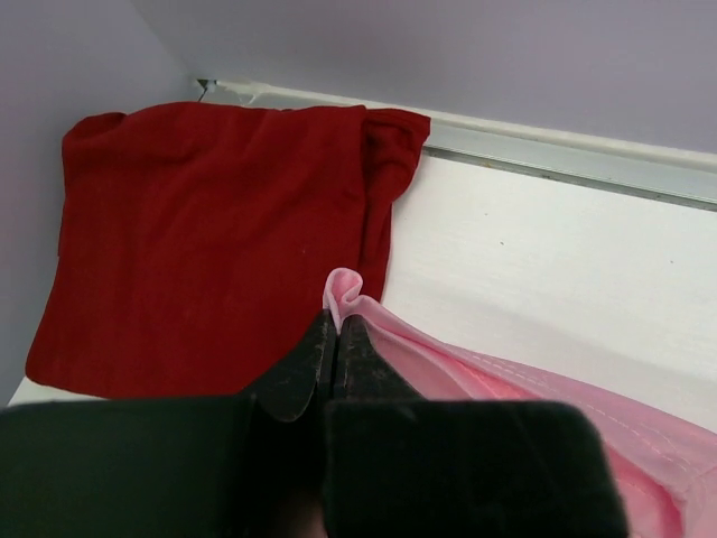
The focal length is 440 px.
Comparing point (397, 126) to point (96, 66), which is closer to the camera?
point (397, 126)

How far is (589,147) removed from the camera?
0.27 m

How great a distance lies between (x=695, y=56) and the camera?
20.4 centimetres

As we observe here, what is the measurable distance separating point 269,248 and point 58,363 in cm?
17.6

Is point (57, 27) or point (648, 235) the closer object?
point (648, 235)

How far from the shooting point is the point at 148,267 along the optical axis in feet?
0.98

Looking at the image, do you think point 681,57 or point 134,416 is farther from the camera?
point 681,57

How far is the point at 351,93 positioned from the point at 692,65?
21.7 centimetres

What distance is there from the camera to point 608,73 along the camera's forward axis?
23.0 centimetres

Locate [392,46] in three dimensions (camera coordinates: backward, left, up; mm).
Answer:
(-277, -20, 145)

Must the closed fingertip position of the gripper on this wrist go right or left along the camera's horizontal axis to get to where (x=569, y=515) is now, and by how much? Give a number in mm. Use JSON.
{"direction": "right", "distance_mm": 20}

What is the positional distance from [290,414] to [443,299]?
20.2 cm

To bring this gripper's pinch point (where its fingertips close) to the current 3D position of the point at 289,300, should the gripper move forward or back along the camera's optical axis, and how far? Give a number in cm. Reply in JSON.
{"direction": "forward", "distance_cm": 11.3}

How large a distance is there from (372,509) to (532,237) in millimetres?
255

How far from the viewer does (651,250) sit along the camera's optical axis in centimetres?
23.8

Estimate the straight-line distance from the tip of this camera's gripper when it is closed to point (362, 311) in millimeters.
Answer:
7

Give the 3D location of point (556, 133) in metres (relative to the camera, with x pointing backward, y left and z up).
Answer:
(-0.281, -0.126, 0.091)

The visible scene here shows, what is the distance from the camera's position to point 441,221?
279mm

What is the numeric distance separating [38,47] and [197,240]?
178 millimetres

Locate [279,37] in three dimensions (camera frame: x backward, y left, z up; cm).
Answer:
(-31.4, 5.9, 17.1)

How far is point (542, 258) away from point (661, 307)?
0.209 feet

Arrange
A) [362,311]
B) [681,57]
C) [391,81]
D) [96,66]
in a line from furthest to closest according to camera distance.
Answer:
[96,66] → [391,81] → [681,57] → [362,311]

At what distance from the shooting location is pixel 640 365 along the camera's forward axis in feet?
0.72

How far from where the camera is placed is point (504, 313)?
0.25 meters

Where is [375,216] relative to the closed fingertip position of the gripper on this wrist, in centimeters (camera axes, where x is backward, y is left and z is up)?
(-12.7, -1.5, 5.3)

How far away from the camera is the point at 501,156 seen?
286 millimetres

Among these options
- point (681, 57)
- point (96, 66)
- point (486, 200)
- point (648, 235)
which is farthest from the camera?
point (96, 66)
